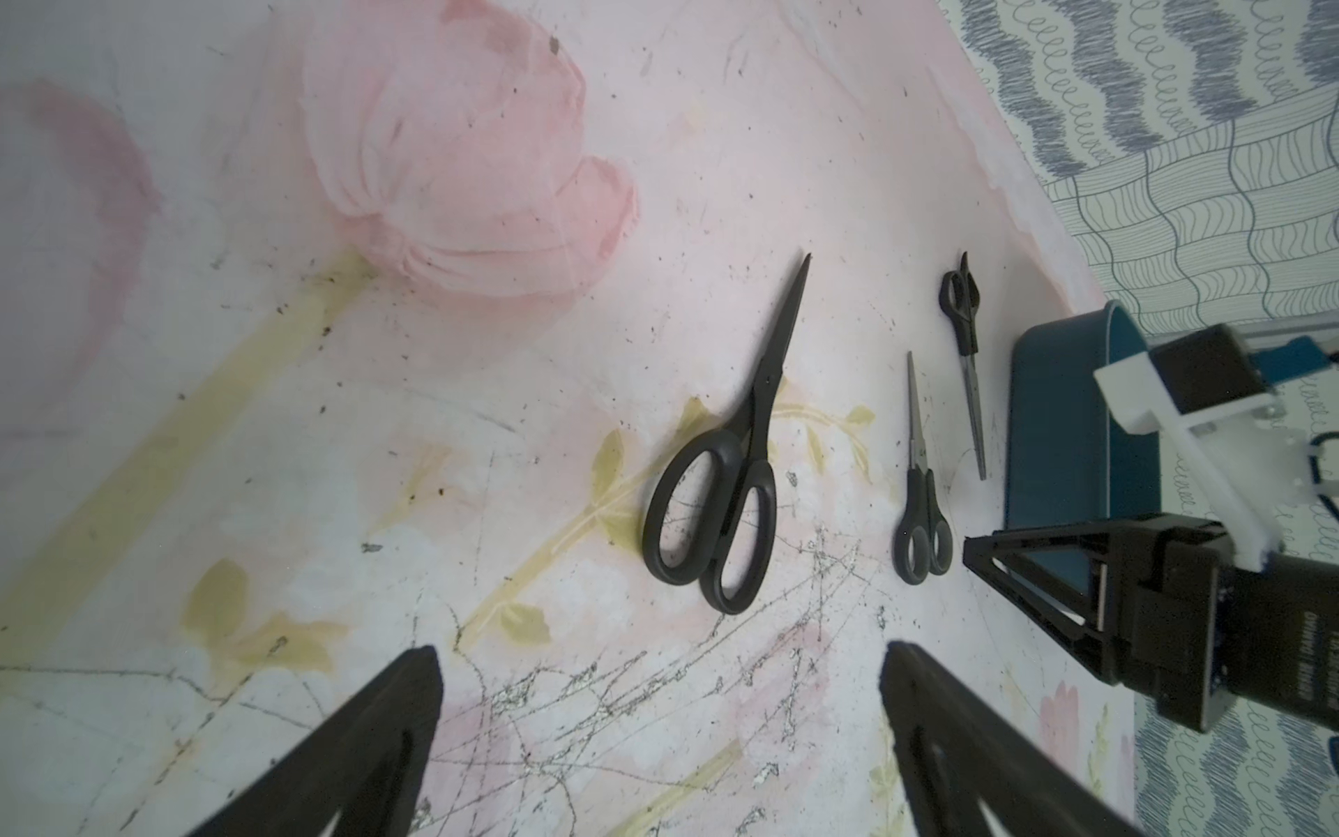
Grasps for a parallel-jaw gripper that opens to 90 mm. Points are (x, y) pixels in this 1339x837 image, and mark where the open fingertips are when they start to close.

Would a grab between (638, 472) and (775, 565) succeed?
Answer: Yes

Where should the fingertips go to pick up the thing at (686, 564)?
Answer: [[635, 476], [780, 538]]

